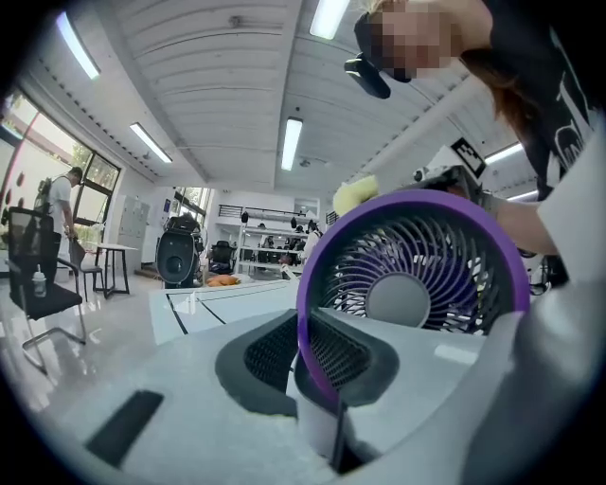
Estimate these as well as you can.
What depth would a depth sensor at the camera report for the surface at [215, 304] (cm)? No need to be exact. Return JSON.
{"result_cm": 32}
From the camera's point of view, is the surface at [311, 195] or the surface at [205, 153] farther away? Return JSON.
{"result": "surface at [311, 195]"}
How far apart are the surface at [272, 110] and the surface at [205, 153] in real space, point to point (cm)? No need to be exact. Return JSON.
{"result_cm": 188}
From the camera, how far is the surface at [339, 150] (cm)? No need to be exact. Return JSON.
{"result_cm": 241}
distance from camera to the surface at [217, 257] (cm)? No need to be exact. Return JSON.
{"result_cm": 324}
